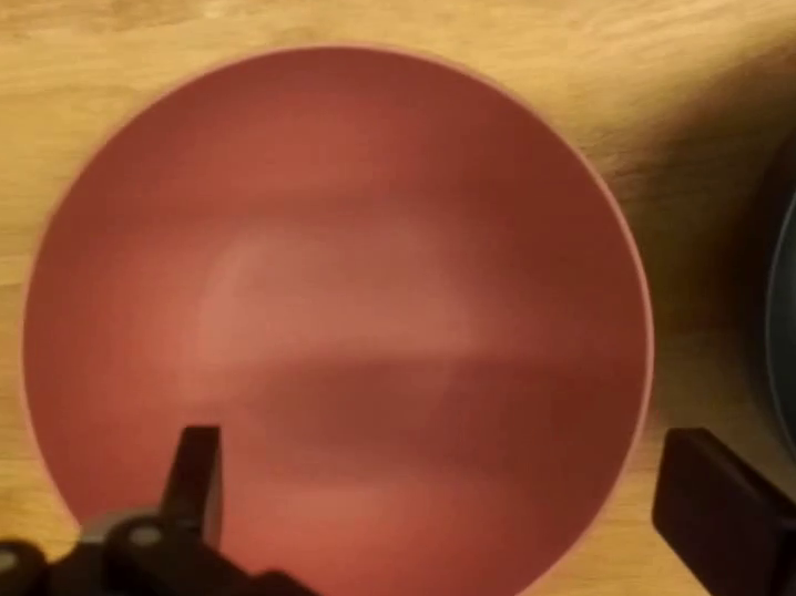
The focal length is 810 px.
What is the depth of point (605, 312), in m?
0.23
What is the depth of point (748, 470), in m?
0.14
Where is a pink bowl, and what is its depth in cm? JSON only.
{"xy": [340, 273], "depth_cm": 27.8}
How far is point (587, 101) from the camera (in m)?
0.26
